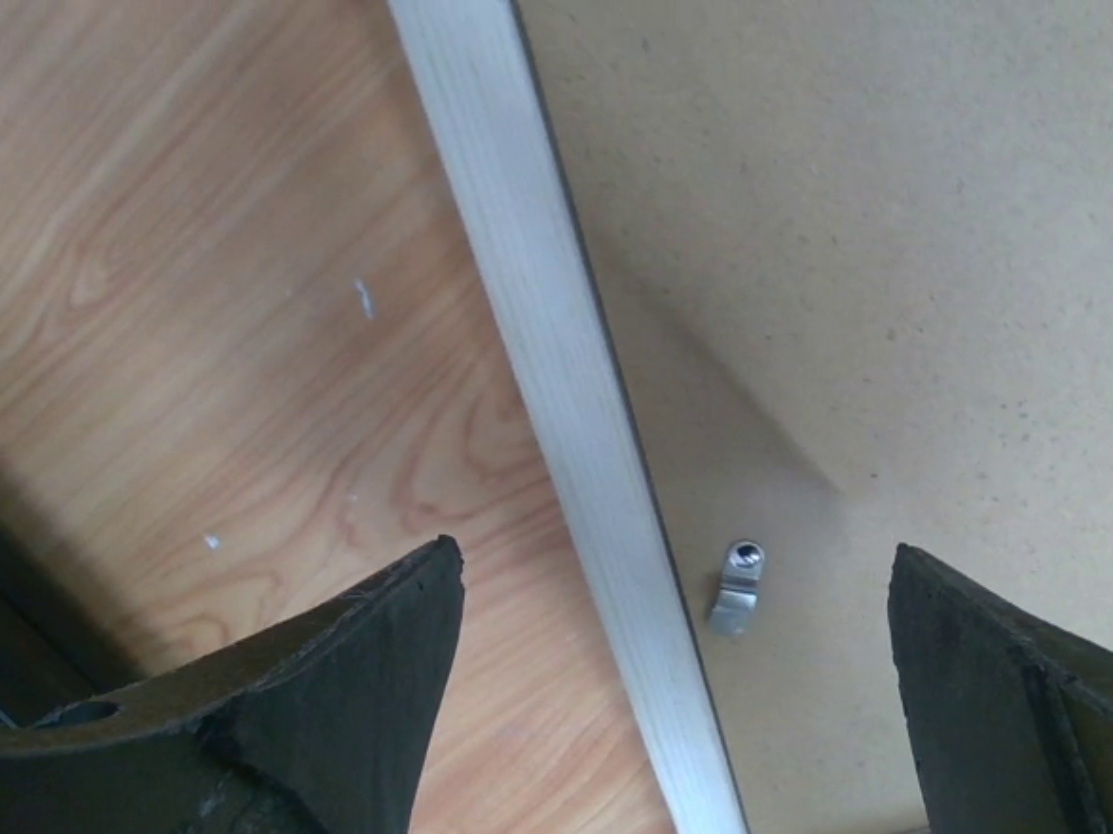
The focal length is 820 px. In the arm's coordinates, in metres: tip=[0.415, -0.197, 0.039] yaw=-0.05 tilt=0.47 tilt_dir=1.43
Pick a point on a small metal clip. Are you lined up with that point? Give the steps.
Small metal clip: at (746, 558)
Going straight down, the gripper lands at: (667, 495)
Offset right in the picture ≈ 0.018 m
Offset up in the picture ≈ -0.016 m
Picture right, in the arm's axes = (cos(yaw), sin(yaw)) = (cos(-0.05), sin(-0.05)) = (0.999, -0.050)
Picture up, in the arm's axes = (-sin(yaw), cos(yaw)) = (0.050, 0.999)
Move = offset right × picture right + offset up × picture up = 0.018 × (0.999, -0.050) + (-0.016) × (0.050, 0.999) = (0.017, -0.017) m
Target = tip + move = (0.415, -0.197) + (0.017, -0.017) = (0.432, -0.214) m
Distance to move = √(0.017² + (-0.017)²) = 0.024 m
Lined up (within 0.02 m)? 0.024 ≥ 0.02, so no
